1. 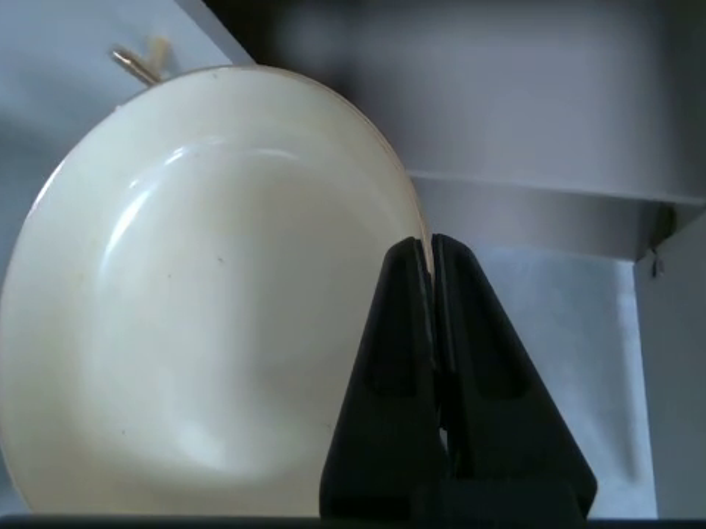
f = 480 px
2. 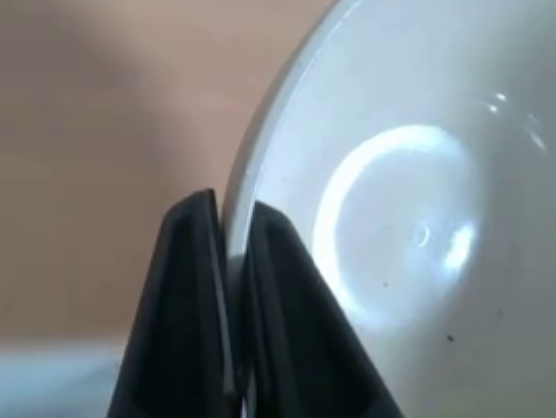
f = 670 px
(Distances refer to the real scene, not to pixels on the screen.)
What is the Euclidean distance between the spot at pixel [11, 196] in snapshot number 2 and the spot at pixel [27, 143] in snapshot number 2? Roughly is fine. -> I get 0.02m.
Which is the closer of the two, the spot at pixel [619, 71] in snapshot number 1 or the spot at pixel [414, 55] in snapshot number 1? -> the spot at pixel [619, 71] in snapshot number 1
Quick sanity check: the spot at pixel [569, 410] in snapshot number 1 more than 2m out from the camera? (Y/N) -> N
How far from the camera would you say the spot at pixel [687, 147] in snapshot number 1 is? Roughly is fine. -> Estimated at 0.46m.
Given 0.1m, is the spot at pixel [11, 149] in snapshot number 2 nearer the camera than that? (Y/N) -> N
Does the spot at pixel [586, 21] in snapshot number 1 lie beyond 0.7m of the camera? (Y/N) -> N
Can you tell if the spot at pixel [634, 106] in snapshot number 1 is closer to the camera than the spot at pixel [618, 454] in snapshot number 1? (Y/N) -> Y
